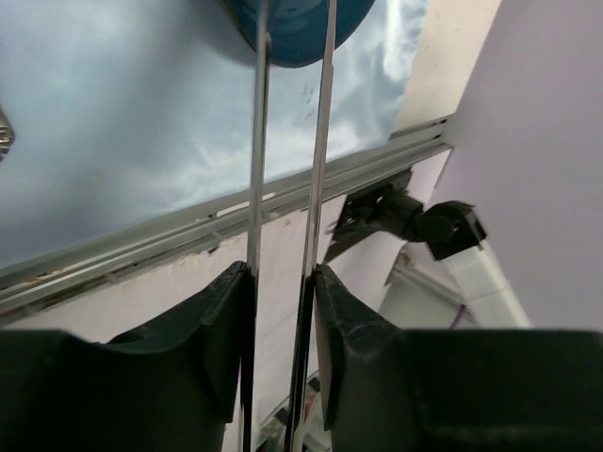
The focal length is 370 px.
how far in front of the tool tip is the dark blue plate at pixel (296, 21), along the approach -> approx. 160 mm
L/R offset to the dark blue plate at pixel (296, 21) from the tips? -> 5 mm right
